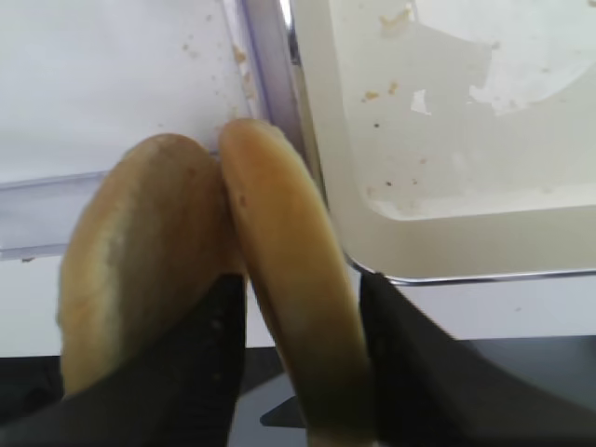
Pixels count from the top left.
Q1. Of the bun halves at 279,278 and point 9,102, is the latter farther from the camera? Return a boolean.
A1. True

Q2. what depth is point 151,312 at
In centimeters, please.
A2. It's roughly 10.1 cm from the lens.

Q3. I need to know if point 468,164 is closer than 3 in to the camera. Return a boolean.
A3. False

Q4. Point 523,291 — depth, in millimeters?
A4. That's 190 mm.

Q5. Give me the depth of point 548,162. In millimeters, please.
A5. 155 mm from the camera.

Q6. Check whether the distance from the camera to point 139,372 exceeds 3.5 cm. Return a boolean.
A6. True

